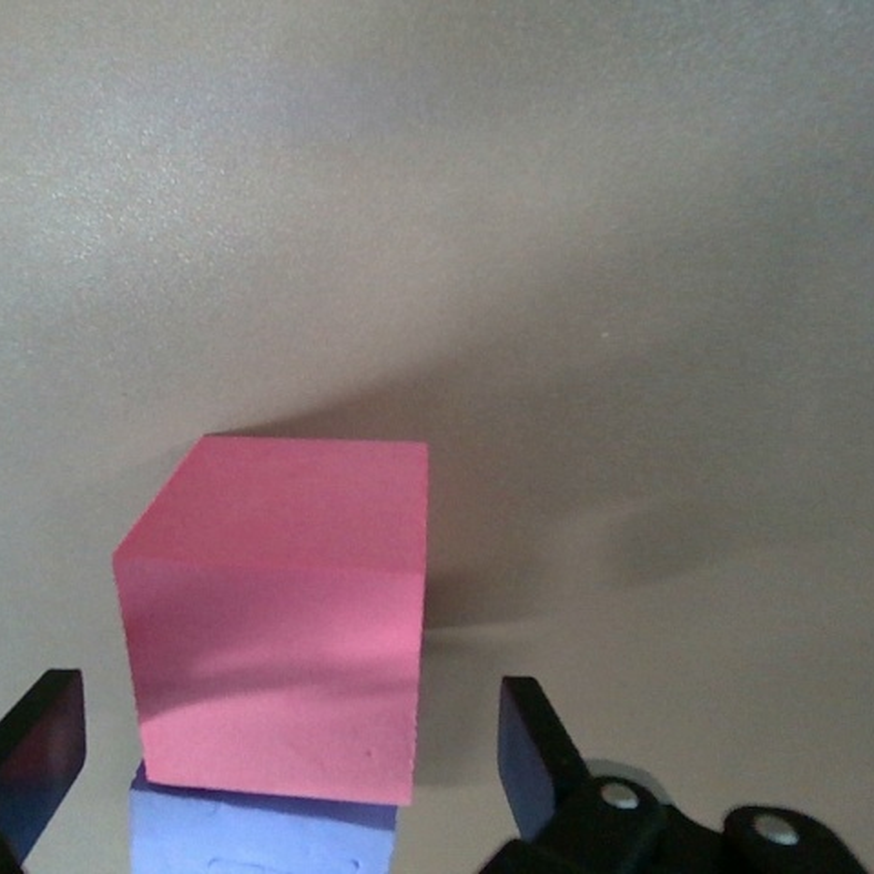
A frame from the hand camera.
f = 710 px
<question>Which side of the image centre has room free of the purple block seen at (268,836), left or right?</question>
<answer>right</answer>
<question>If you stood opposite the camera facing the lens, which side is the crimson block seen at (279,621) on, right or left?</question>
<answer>right</answer>
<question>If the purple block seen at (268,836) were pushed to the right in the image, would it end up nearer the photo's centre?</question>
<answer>yes</answer>
